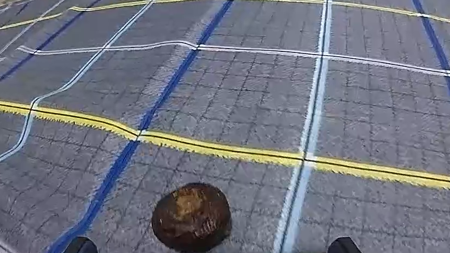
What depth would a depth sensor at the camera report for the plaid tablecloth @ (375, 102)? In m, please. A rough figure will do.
0.20 metres

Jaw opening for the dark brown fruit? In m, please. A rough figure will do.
0.04 metres

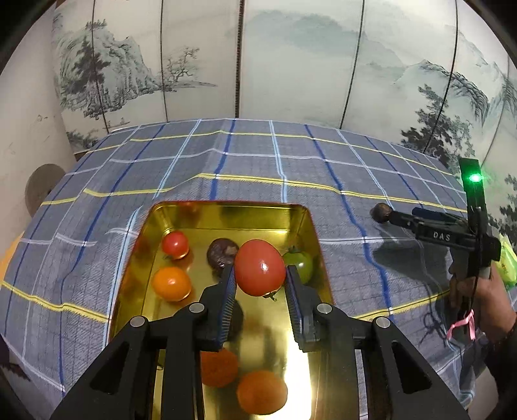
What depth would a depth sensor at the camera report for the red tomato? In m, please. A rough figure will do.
0.10 metres

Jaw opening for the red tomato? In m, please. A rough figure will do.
0.03 metres

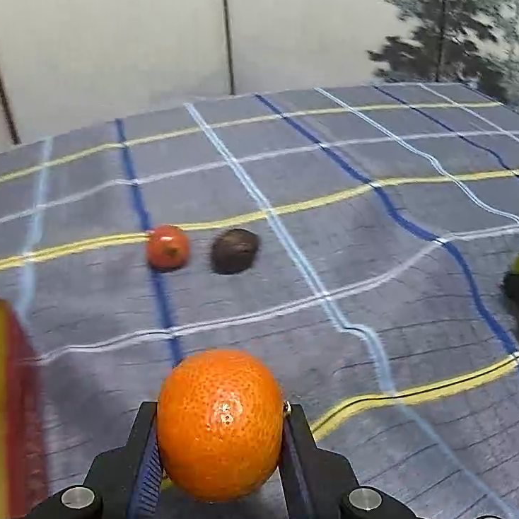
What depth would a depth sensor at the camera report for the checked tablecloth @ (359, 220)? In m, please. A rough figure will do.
0.35 metres

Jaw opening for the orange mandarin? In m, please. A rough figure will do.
0.03 metres

